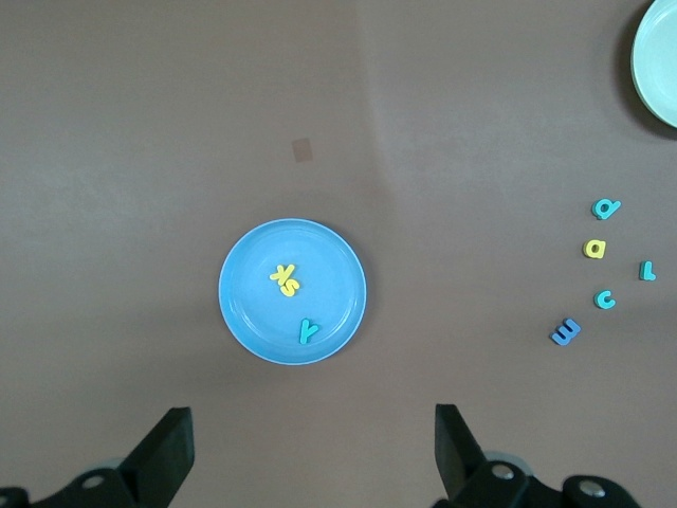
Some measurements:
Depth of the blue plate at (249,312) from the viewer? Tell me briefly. The distance between the lens and the blue plate at (249,312) is 56.5 cm.
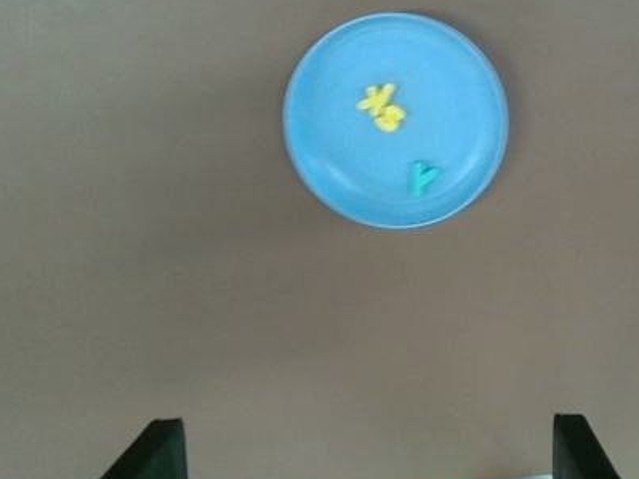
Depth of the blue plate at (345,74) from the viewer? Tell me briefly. The distance between the lens and the blue plate at (345,74) is 55.7 cm.
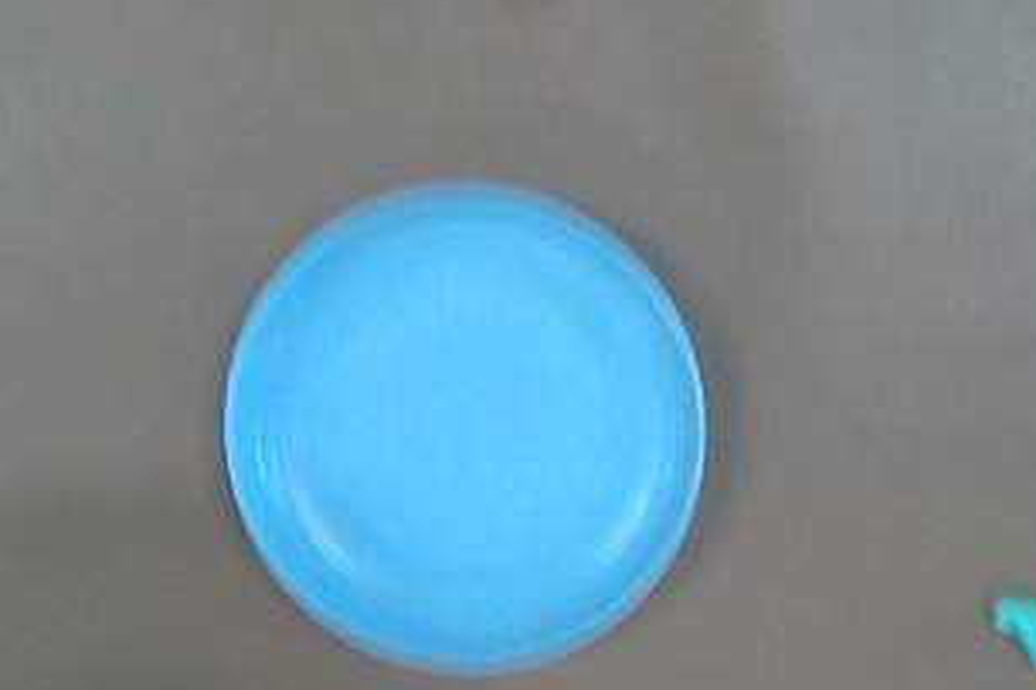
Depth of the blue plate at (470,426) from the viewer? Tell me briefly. The distance between the lens and the blue plate at (470,426) is 55.8 cm.
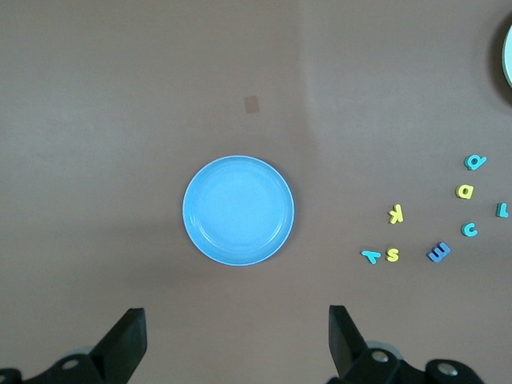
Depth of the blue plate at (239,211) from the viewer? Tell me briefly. The distance between the lens and the blue plate at (239,211) is 56.7 cm.
